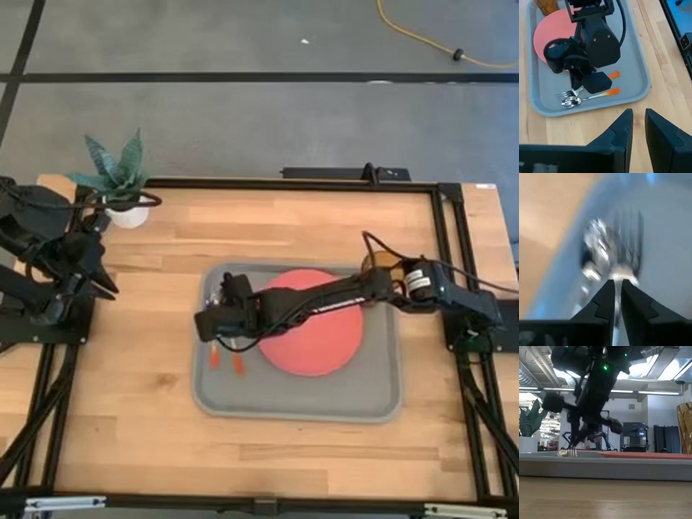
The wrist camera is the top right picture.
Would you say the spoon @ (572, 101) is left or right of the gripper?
left
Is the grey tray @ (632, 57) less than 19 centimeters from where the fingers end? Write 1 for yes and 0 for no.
0
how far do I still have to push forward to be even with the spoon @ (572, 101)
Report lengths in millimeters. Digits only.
317
